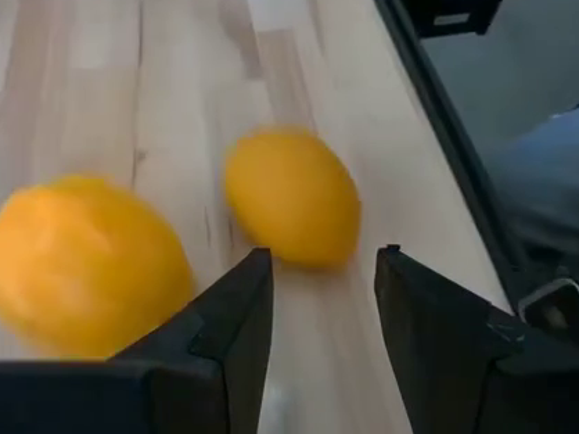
[request] If the robot finishes with the yellow pepper near (82,265) and moves on to the orange near (291,193), is its sideways motion in the image to the right or left?
[reply] right
[request] Would it be wrong to say the gripper is to the right of the yellow pepper near (82,265) in the wrist camera image?
[reply] no
